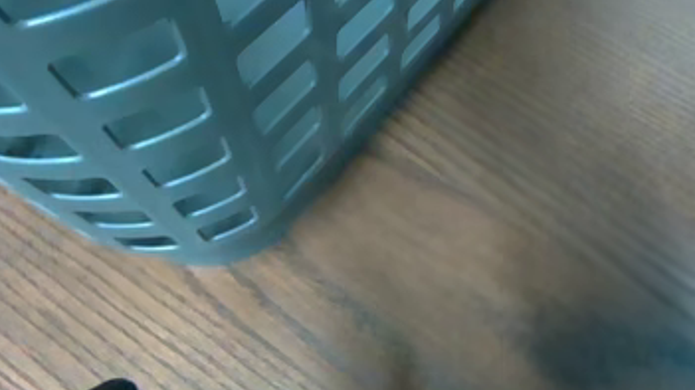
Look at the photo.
Check which of the basket located at (x=202, y=12) and the spot at pixel (x=632, y=119) is farther from the camera. Reply in plain English.
It would be the spot at pixel (x=632, y=119).

How far off is the spot at pixel (x=402, y=149) from whoever took this picture (millimeters)? Reply in plain English.
Depth: 280 mm.

Between the spot at pixel (x=274, y=365) and the spot at pixel (x=204, y=64), what's closest to the camera? Reply in plain English.
Closer: the spot at pixel (x=204, y=64)

need distance the basket located at (x=202, y=12) to the spot at pixel (x=632, y=119)
Answer in millimeters. Reply in plain English.
About 214 mm.

Need depth of the spot at pixel (x=474, y=230) from the camera. Answer in millimeters. Reply in plain English.
Roughly 259 mm from the viewpoint.

Could you estimate how far the spot at pixel (x=539, y=264) is from the camera (millimeters)? Reply in plain English.
Approximately 249 mm.

Guess how far the spot at pixel (x=157, y=367) is from the lens. Answer in millimeters. Reply in plain English.
248 mm from the camera.

